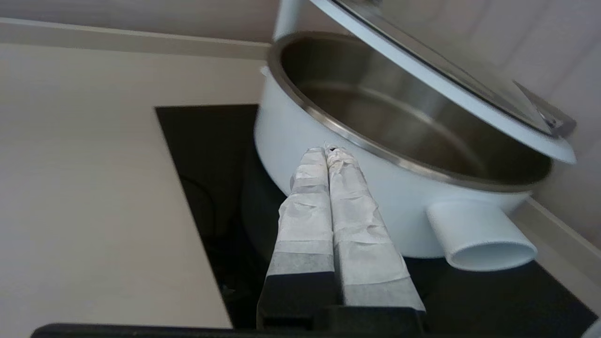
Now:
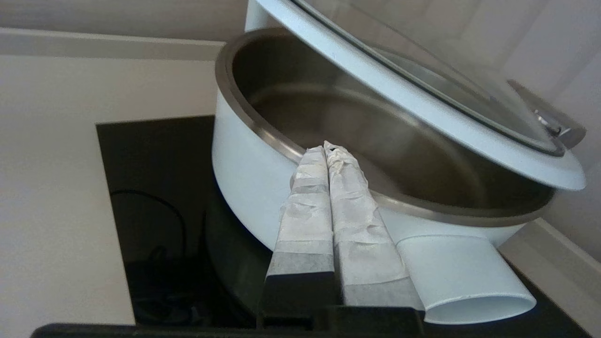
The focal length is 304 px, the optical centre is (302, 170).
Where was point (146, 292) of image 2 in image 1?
[214, 240]
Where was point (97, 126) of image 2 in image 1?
[157, 109]
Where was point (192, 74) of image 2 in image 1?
[229, 70]
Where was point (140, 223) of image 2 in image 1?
[202, 188]
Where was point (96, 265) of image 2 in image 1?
[173, 216]
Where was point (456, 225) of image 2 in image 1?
[472, 189]
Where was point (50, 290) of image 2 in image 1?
[142, 232]
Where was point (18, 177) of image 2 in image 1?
[102, 147]
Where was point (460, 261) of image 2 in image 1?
[475, 219]
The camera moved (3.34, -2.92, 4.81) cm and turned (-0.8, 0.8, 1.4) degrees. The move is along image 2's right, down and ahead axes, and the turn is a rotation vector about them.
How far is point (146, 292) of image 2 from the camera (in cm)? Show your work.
Same point in image 1: (214, 240)
Lens distortion: small
Without the rotation = (214, 240) rotated by (0.8, -0.8, -1.4) degrees = (211, 238)
Disparity in x = 211 - 146 = 65 px
Pixels from centre = 211 - 302 = -91 px
Depth = (focal length * move right - pixels from centre * move ahead) / disparity = (304 * 3.34 - (-91) * 4.81) / 65 = (1015.36 - (-437.71)) / 65 = 1453.07 / 65 = 22.4 cm
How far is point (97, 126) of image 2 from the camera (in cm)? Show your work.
Same point in image 1: (157, 109)
Lens distortion: small
Without the rotation = (157, 109) rotated by (0.8, -0.8, -1.4) degrees = (150, 108)
Disparity in x = 150 - 97 = 53 px
Pixels from centre = 150 - 302 = -152 px
Depth = (focal length * move right - pixels from centre * move ahead) / disparity = (304 * 3.34 - (-152) * 4.81) / 53 = (1015.36 - (-731.12)) / 53 = 1746.48 / 53 = 33.0 cm
